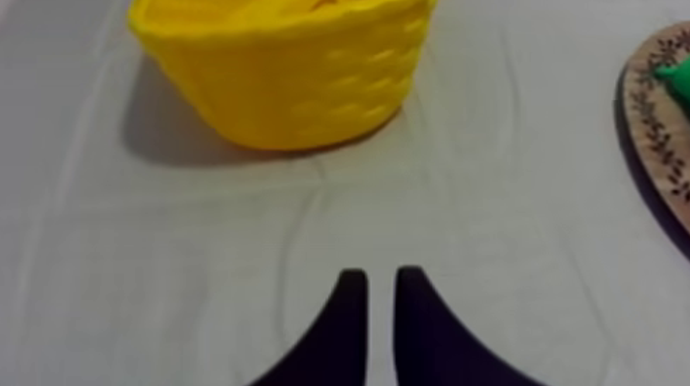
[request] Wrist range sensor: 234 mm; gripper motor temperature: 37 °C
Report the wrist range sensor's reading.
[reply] 234 mm
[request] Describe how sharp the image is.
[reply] The image is soft and blurry, with little fine detail.
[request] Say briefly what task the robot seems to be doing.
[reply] Probably picking or placing tabletop objects
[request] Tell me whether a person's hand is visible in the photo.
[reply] No, there is no person's hand in view.
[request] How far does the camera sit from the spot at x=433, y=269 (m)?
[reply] ~0.309 m
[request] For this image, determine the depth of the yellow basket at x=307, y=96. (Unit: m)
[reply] ~0.323 m
